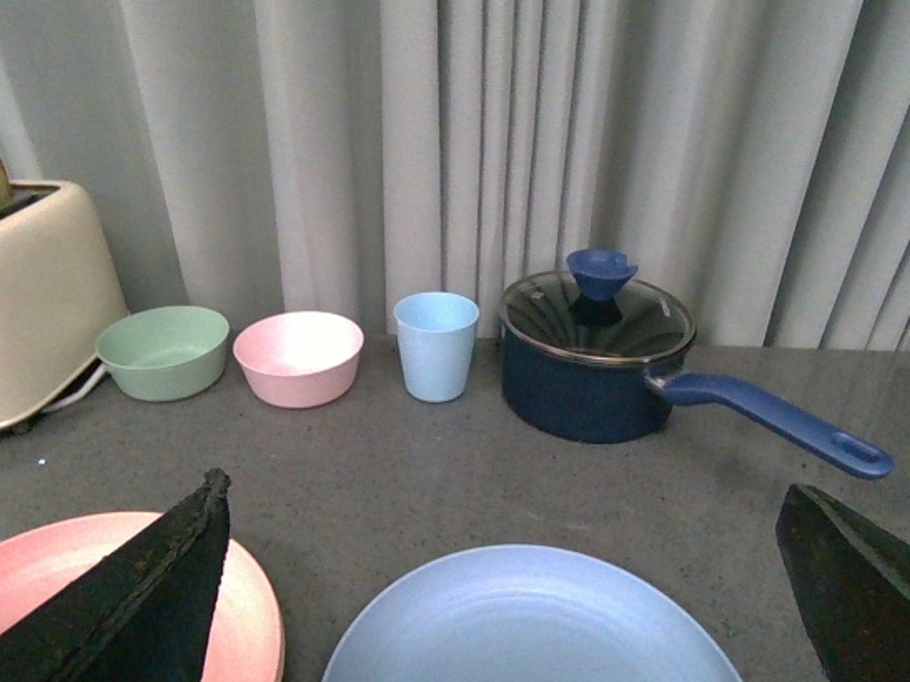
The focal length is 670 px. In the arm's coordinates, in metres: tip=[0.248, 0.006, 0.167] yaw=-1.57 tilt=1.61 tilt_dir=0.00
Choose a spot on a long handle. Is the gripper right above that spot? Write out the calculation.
Long handle: pixel (837, 446)
Spot straight below the gripper: below the picture
Error right in the picture ≈ 0.237 m
Error up in the picture ≈ 0.263 m
Picture right, in the arm's axes = (cos(yaw), sin(yaw)) = (cos(-1.57), sin(-1.57)) = (0.001, -1.000)
Picture up, in the arm's axes = (-sin(yaw), cos(yaw)) = (1.000, 0.001)
Move = error right × picture right + error up × picture up = 0.237 × (0.001, -1.000) + 0.263 × (1.000, 0.001) = (0.263, -0.237) m
Target = tip + move = (0.248, 0.006) + (0.263, -0.237) = (0.511, -0.231) m
Distance to move = √(0.263² + (-0.237)²) = 0.354 m
Lined up (within 0.02 m)? 0.354 ≥ 0.02, so no
